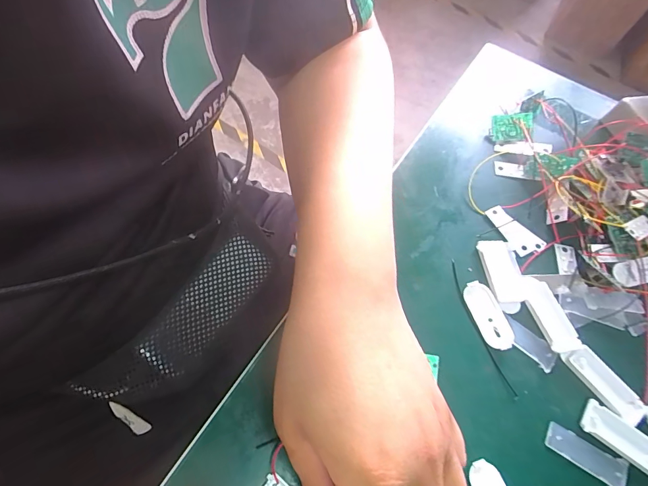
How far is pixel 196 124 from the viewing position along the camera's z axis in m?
0.236

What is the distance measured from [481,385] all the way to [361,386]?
0.138 metres

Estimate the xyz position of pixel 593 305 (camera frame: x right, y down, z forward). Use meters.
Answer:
(0.201, 0.047, 0.314)

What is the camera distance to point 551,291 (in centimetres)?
31.6

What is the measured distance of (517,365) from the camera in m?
0.287

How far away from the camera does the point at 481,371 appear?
28.3cm

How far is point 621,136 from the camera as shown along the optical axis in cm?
41.1

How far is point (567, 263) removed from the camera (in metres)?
0.339

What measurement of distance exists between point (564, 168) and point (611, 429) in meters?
0.207

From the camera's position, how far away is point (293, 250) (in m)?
0.431

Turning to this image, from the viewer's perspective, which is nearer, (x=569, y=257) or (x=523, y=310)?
(x=523, y=310)

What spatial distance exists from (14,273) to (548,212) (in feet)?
1.297

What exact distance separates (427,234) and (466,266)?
39 mm

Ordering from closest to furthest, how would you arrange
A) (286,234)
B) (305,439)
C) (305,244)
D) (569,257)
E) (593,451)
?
(305,439), (305,244), (593,451), (569,257), (286,234)

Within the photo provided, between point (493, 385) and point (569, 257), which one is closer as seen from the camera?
point (493, 385)

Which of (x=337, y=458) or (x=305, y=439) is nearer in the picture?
(x=337, y=458)

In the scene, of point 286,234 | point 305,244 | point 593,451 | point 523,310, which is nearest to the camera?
point 305,244

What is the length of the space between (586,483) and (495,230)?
18.1 centimetres

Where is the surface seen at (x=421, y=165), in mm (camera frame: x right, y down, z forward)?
(88, -71, 366)

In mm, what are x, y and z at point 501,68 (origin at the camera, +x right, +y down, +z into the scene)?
(194, -193, 453)

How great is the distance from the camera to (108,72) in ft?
0.560

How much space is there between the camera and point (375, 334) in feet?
0.646
